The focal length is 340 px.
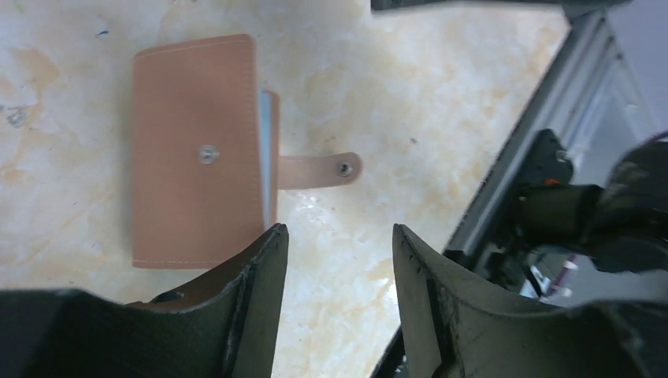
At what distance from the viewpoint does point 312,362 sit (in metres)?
0.23

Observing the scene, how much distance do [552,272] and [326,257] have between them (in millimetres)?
274

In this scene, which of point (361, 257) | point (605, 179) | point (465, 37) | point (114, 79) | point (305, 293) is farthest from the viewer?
point (605, 179)

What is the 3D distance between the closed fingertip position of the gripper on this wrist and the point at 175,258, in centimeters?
7.7

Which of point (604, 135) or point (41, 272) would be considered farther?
point (604, 135)

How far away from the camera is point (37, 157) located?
16.2cm

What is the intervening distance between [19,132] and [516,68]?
39.9 cm

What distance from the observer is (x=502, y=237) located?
31.8 cm

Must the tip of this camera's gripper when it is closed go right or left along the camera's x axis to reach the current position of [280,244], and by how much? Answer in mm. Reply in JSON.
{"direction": "left", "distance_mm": 22}

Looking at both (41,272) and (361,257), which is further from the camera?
(361,257)

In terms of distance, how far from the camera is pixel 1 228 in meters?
0.16

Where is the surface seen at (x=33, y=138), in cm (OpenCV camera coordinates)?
(-14.7, -2.4, 16.2)

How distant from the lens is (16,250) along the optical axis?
15.8cm

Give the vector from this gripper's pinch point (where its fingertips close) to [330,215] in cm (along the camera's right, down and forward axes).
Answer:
(-0.6, -0.1, 9.1)

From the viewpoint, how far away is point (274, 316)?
115 mm

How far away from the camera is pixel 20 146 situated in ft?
0.52

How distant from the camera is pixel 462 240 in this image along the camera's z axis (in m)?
0.30

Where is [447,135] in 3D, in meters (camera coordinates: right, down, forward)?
(0.094, -0.047, 0.298)

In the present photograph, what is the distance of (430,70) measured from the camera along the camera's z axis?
0.955 ft

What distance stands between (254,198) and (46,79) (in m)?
0.12

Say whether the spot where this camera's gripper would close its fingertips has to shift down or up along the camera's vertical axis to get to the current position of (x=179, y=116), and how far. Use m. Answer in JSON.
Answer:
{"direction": "up", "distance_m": 0.052}

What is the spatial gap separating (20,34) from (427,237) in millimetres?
281

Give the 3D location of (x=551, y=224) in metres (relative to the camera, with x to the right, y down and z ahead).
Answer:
(0.185, 0.031, 0.294)

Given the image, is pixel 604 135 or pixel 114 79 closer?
pixel 114 79

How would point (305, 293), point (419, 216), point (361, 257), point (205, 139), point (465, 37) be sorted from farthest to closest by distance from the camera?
1. point (465, 37)
2. point (419, 216)
3. point (361, 257)
4. point (305, 293)
5. point (205, 139)

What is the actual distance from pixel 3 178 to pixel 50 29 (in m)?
0.07

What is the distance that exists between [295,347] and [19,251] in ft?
0.52
